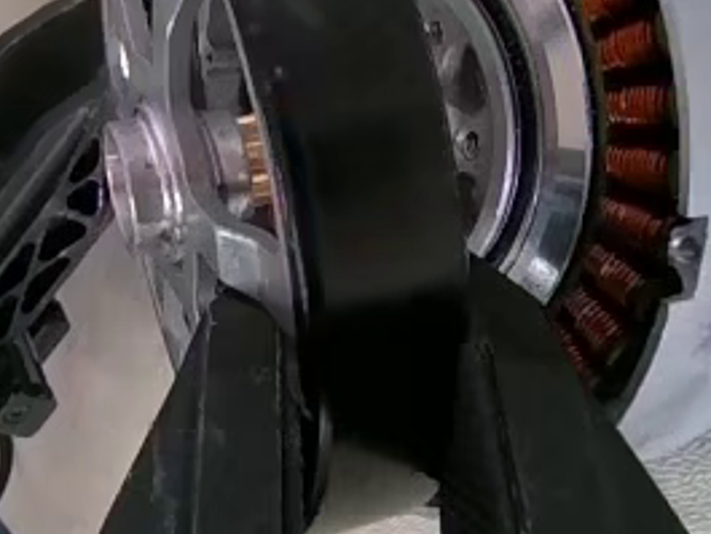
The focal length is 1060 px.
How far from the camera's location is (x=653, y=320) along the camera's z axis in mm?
109

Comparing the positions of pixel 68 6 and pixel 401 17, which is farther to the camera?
pixel 68 6

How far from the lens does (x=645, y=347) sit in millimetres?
110

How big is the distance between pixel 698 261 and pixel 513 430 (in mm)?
34

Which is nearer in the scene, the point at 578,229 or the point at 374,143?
the point at 374,143

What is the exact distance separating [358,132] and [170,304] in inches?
2.45

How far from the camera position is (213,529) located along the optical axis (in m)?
0.07

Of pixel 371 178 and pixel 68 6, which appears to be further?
pixel 68 6

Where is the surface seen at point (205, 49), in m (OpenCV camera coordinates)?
(-0.016, -0.023, 0.112)

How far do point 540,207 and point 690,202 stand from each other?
0.02 meters

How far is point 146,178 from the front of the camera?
120mm

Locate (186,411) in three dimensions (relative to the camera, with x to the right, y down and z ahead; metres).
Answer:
(-0.012, 0.010, 0.074)

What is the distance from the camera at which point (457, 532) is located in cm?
7.9

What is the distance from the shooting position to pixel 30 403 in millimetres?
241

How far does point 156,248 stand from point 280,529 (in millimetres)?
63

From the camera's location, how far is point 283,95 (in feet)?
0.24

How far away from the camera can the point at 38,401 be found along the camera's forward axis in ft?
0.79

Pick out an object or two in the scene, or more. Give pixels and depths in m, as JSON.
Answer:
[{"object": "copper-coiled silver motor housing", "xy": [639, 156], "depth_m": 0.107}, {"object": "dark spoked rotor wheel", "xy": [266, 89], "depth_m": 0.074}]
